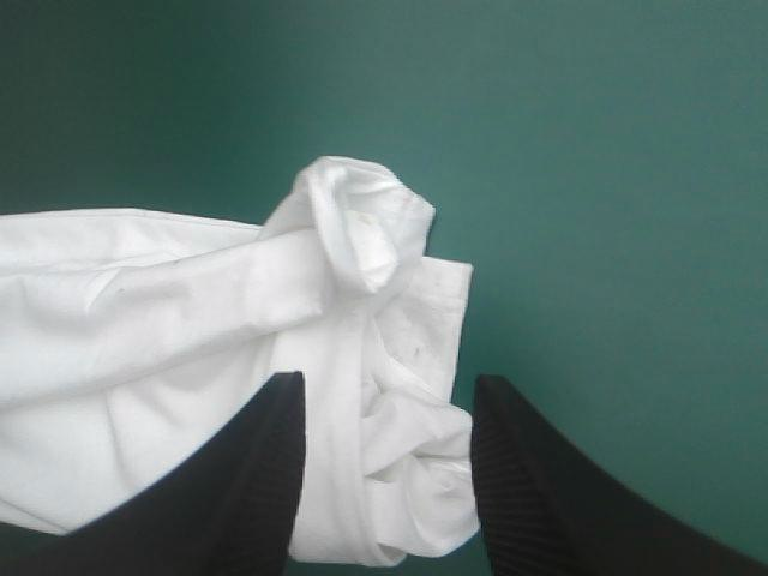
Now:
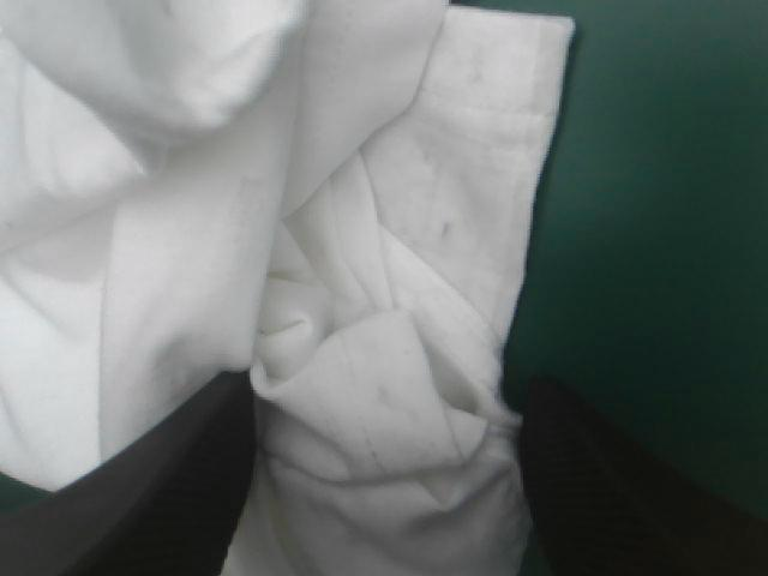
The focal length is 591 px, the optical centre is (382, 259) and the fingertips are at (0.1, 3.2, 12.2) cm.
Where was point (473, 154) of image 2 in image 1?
[434, 315]
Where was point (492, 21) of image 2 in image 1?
[443, 263]
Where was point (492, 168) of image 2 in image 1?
[442, 321]
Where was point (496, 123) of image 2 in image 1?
[445, 302]
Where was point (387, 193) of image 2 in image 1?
[387, 335]
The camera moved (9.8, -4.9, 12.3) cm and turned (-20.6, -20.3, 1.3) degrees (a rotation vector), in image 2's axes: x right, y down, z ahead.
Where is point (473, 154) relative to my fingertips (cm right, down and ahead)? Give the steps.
Same point in image 1: (434, 315)
Lens distortion: small
Without the rotation = (434, 315) rotated by (20.6, 20.3, -1.3) degrees = (669, 87)
Disparity in x = 669 − 473 = 196 px
Pixels from centre = 669 − 382 = 287 px
Depth = (focal length × move right − pixels from centre × move ahead) / disparity = (591 × 9.8 − 287 × 12.3) / 196 = (5791.8 − 3530.1) / 196 = 2261.7 / 196 = 11.5 cm
Right of the camera = (x − centre x) × depth / focal length = (473 − 382) × 11.5 / 591 = 1.8 cm
Down from the camera = (y − centre y) × depth / focal length = (154 − 259) × 11.5 / 591 = -2.0 cm
From the fingertips = (right, down, depth) − fingertips = (1.8, -2.0, 11.5) − (0.1, 3.2, 12.2) = (1.7, -5.2, -0.7) cm
Is that point where the fingertips would close? no
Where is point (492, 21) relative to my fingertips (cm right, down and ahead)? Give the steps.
Same point in image 1: (443, 263)
Lens distortion: small
Without the rotation = (443, 263) rotated by (20.6, 20.3, -1.3) degrees = (686, 22)
Disparity in x = 686 − 492 = 194 px
Pixels from centre = 686 − 382 = 304 px
Depth = (focal length × move right − pixels from centre × move ahead) / disparity = (591 × 9.8 − 304 × 12.3) / 194 = (5791.8 − 3739.2) / 194 = 2052.6 / 194 = 10.6 cm
Right of the camera = (x − centre x) × depth / focal length = (492 − 382) × 10.6 / 591 = 2.0 cm
Down from the camera = (y − centre y) × depth / focal length = (21 − 259) × 10.6 / 591 = -4.3 cm
From the fingertips = (right, down, depth) − fingertips = (2.0, -4.3, 10.6) − (0.1, 3.2, 12.2) = (1.9, -7.5, -1.6) cm
Is that point where the fingertips would close? no
